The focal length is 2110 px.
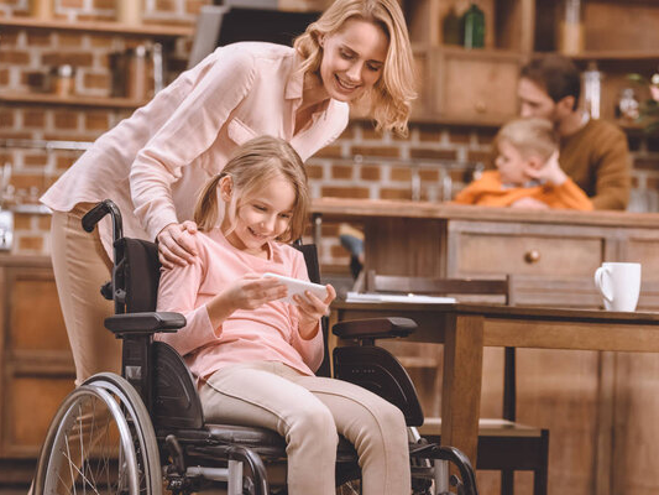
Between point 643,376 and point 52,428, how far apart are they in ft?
10.3

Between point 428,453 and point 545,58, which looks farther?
point 545,58

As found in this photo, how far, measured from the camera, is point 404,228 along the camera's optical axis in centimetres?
701

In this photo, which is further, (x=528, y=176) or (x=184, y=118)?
(x=528, y=176)

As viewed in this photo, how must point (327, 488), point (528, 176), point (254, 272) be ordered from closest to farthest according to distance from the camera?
point (327, 488)
point (254, 272)
point (528, 176)

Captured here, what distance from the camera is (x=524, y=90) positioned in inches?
314

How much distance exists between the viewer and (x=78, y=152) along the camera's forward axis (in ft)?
28.6

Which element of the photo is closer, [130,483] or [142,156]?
[130,483]

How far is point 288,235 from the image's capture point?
13.4 feet

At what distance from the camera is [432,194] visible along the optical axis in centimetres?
914

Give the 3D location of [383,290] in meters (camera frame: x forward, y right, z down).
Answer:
(5.65, 0.15, 0.11)

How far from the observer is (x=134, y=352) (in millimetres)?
3617

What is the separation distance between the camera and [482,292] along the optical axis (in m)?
5.77

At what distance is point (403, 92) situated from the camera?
4089 mm

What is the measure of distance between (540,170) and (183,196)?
10.6 feet

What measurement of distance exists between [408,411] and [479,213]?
3.02 meters

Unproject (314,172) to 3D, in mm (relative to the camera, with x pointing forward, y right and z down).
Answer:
(9024, -64, -321)

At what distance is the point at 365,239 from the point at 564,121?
4.71 ft

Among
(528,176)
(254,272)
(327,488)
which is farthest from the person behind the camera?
(528,176)

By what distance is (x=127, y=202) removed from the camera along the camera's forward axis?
14.1ft

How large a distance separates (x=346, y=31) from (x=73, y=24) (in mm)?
4688

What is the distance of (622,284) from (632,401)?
2260 mm

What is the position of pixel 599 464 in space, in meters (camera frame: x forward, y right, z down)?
(6.59, 0.84, 0.68)
